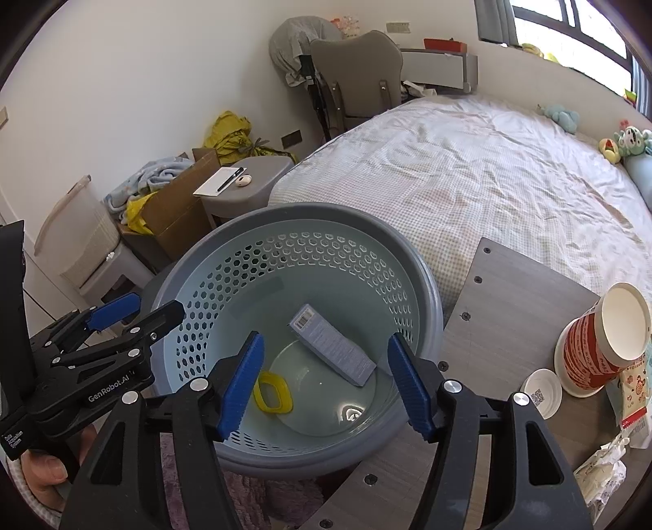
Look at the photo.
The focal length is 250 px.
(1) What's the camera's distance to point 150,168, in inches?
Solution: I'd estimate 29.8 in.
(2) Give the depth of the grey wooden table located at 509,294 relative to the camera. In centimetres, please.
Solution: That's 18.6 cm.
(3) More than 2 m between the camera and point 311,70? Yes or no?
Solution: No
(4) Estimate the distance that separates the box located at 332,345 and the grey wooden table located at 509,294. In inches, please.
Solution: roughly 11.2 in
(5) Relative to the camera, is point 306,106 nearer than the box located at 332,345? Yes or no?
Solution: No
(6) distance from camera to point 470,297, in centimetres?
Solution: Around 19.5 cm.
